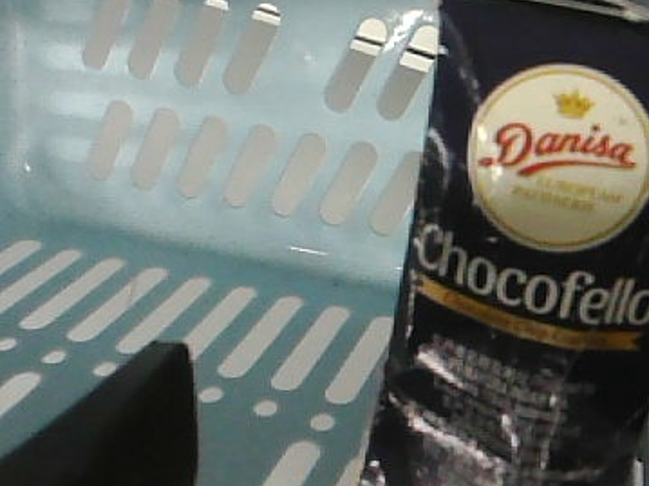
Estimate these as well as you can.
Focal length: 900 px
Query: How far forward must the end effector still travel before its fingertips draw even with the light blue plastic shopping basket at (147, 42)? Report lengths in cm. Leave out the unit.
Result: 19.9
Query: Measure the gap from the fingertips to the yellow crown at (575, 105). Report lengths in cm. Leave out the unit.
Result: 4.4
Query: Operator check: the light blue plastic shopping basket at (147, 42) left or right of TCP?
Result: left
